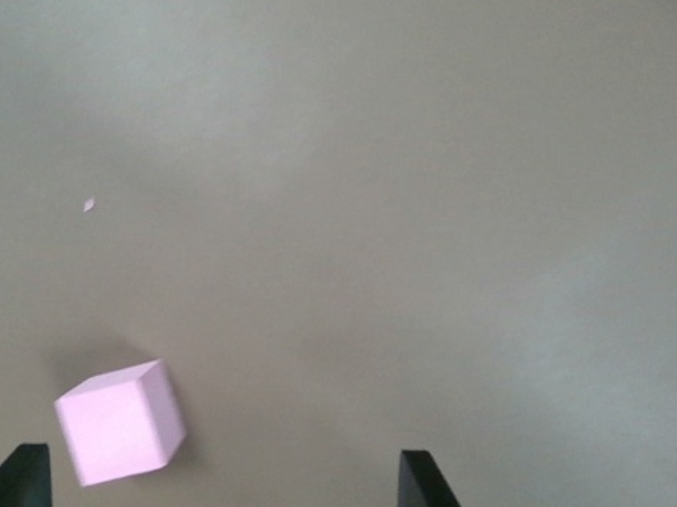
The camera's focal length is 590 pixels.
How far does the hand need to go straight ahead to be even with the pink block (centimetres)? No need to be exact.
22

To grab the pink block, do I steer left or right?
left

